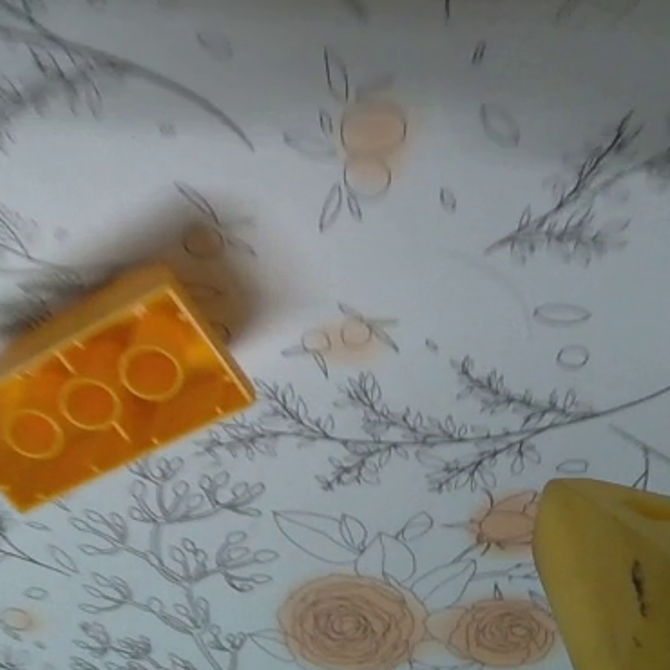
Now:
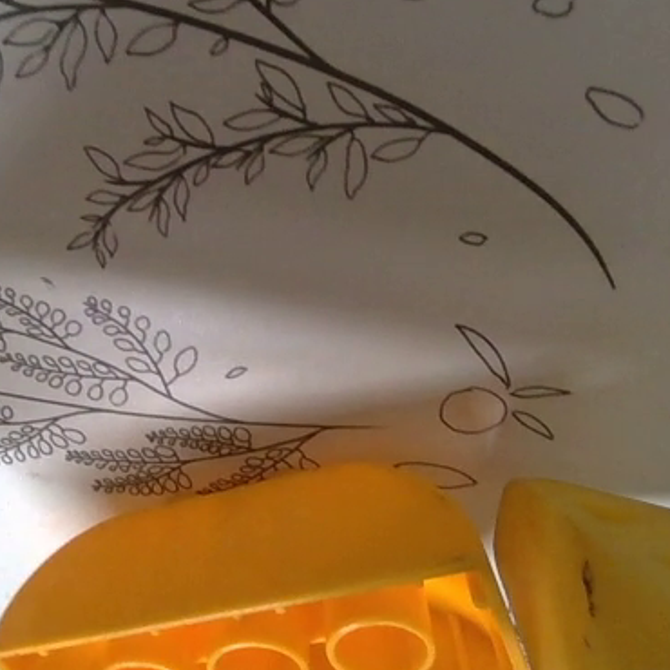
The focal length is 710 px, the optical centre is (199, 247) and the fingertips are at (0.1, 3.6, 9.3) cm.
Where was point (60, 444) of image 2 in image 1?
out of view
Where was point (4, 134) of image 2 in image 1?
out of view
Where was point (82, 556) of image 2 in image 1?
out of view
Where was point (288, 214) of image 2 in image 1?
[67, 131]
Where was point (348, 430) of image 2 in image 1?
[132, 262]
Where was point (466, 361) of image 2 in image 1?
[185, 205]
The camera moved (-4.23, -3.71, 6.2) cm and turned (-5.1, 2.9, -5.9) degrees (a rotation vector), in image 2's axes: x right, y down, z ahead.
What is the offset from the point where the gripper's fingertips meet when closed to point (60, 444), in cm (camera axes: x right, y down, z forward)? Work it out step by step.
Match in image 1: out of view, so can't triangulate
Depth by eye ≈ 10.3 cm
Right of the camera = (x - centre x) * depth / focal length = (60 - 199) * 10.3 / 710 = -2.0 cm
Down from the camera = (y - centre y) * depth / focal length = (444 - 247) * 10.3 / 710 = 2.9 cm
From the fingertips = (right, down, depth) - fingertips = (-2.0, 2.9, 10.3) - (0.1, 3.6, 9.3) = (-2.1, -0.7, 1.0) cm
Between the fingers? maybe
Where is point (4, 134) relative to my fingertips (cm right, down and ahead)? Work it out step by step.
Match in image 1: out of view, so can't triangulate
Depth by eye ≈ 8.1 cm
Right of the camera = (x - centre x) * depth / focal length = (4 - 199) * 8.1 / 710 = -2.2 cm
Down from the camera = (y - centre y) * depth / focal length = (134 - 247) * 8.1 / 710 = -1.3 cm
From the fingertips = (right, down, depth) - fingertips = (-2.2, -1.3, 8.1) - (0.1, 3.6, 9.3) = (-2.3, -4.9, -1.2) cm
Between the fingers? no
